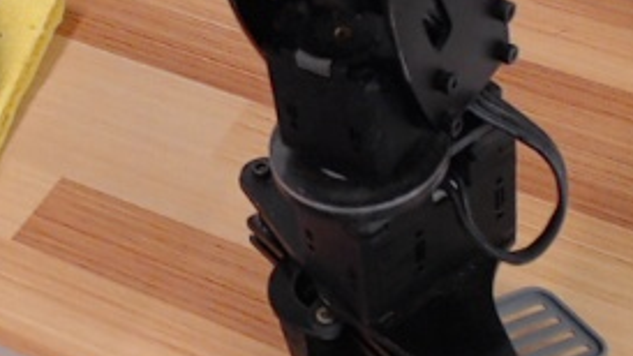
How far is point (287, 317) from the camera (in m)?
0.366
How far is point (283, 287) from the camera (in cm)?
36.1
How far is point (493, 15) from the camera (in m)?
0.290
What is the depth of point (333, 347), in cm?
37.4
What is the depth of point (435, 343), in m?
0.323
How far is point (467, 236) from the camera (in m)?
0.329
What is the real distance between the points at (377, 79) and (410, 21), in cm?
1.9
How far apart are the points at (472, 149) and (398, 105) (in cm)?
3.3
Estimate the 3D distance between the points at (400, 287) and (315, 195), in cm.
3.9
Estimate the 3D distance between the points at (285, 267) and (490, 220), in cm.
5.9
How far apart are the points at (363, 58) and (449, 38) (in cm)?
1.8
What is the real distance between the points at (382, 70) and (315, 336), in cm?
11.3
